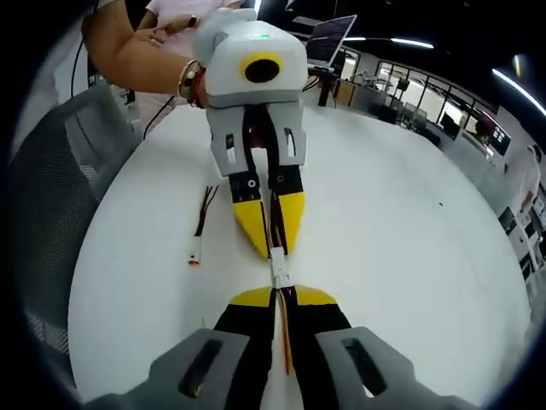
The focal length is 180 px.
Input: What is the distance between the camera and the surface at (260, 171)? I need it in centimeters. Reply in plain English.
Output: From the viewpoint of this photo, the surface at (260, 171) is 24.3 centimeters away.
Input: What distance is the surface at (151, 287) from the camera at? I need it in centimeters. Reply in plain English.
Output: Measured from the camera, the surface at (151, 287) is 11.5 centimeters away.
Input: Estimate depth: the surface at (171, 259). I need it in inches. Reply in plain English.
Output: The range from the camera to the surface at (171, 259) is 5.4 inches.
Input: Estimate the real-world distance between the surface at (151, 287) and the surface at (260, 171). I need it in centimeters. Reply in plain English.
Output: The direct distance between the surface at (151, 287) and the surface at (260, 171) works out to 19.4 centimeters.
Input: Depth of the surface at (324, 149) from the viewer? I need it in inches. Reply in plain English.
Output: Along the camera's viewing axis, the surface at (324, 149) is 12.5 inches out.
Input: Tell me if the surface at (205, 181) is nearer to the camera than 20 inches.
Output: yes
